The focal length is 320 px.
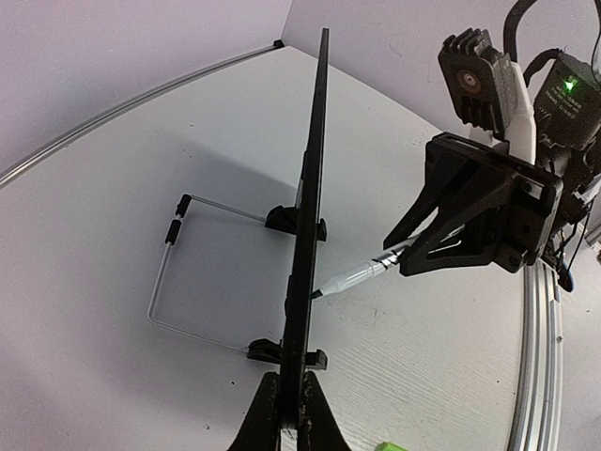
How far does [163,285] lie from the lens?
0.970 ft

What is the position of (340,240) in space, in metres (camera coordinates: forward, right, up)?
(0.398, 0.060, -0.025)

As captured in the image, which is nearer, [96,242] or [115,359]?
[115,359]

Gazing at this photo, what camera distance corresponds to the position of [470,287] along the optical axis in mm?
410

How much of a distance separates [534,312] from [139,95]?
0.764 meters

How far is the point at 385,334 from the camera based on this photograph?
0.330 metres

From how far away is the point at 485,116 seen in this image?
0.146 metres

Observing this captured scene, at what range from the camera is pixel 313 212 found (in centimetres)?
10.5

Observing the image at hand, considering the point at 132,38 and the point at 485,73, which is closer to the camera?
the point at 485,73

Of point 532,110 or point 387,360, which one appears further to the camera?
point 387,360

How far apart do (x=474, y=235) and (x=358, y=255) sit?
212 millimetres

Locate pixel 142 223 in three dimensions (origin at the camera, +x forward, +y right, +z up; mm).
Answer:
(331, -168, -4)

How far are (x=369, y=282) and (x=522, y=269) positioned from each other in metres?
0.349

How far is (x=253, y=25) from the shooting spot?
0.673m

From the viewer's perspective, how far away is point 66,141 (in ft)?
1.236

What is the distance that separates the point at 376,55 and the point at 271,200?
558 mm

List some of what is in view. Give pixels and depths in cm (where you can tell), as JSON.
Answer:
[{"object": "thin wire stand", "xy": [161, 272]}, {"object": "marker", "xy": [362, 273], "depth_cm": 15.6}]

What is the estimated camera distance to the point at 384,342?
32.3 centimetres
